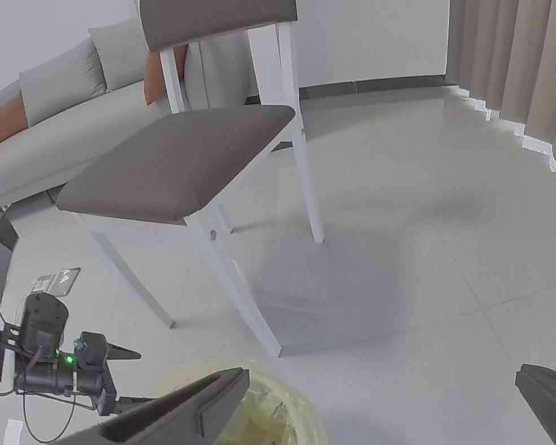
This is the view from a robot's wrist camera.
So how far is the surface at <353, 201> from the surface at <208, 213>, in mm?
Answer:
approx. 706 millimeters
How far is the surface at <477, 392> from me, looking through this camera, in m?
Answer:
approx. 0.442 meters
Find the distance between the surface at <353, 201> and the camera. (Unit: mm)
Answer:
approx. 1024 millimeters
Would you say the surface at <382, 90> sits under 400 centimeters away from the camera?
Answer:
yes
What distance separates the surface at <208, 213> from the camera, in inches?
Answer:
approx. 16.6 inches
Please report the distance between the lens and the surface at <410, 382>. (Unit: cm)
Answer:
approx. 51.5 centimeters
